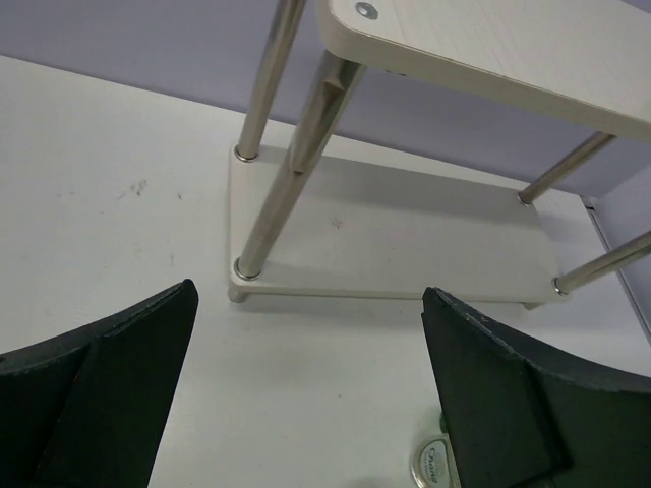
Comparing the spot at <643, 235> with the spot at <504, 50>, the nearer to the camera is the spot at <504, 50>.
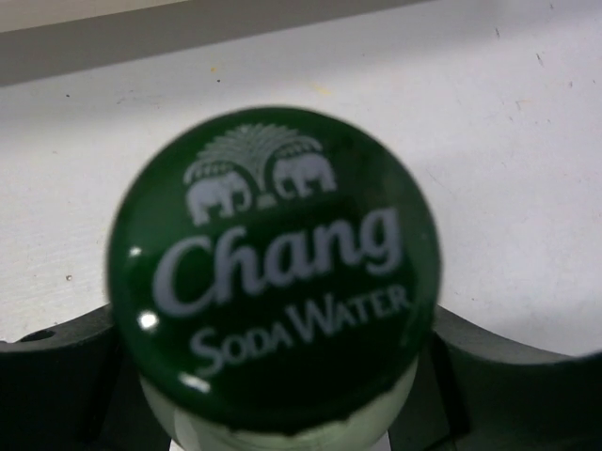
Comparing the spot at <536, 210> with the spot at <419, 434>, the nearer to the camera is the spot at <419, 434>.
